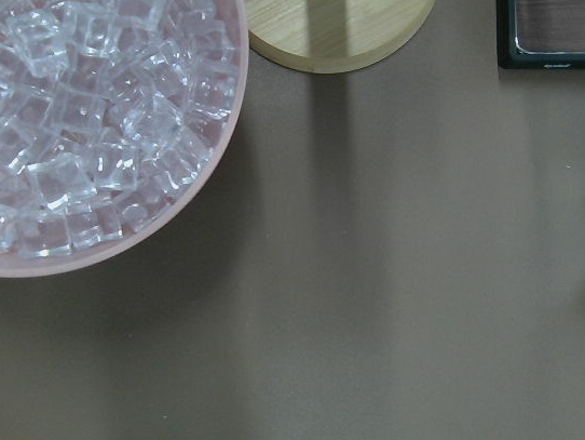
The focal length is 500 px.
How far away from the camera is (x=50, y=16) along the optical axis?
26.3cm

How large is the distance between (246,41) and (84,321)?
20.3 cm

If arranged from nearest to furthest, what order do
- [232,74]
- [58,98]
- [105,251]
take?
[105,251] < [232,74] < [58,98]

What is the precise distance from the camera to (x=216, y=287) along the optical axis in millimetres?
318

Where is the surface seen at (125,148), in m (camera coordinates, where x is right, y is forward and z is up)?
(-0.084, 0.256, 0.036)

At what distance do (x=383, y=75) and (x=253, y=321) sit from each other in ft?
0.588

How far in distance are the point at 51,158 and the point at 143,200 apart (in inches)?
2.23

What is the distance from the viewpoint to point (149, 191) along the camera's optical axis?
250mm

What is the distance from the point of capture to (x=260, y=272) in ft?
1.042

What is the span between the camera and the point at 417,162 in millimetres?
320

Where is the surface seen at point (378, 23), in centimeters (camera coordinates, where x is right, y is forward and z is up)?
(5.4, 31.2, 12.4)

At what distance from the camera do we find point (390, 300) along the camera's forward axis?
1.040 feet

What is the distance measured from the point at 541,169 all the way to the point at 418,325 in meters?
0.129

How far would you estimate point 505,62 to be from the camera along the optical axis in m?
0.317

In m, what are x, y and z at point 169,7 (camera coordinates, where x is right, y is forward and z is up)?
(-0.064, 0.263, 0.111)

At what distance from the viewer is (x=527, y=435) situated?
0.314 m

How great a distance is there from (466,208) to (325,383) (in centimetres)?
14.4

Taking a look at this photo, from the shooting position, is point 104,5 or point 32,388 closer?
point 104,5

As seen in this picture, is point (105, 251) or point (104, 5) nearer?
point (105, 251)

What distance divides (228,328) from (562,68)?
10.77 inches

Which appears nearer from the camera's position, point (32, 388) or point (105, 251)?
point (105, 251)

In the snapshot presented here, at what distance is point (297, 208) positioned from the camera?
1.046 ft

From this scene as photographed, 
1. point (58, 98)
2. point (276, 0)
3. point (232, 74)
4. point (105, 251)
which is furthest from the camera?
point (276, 0)
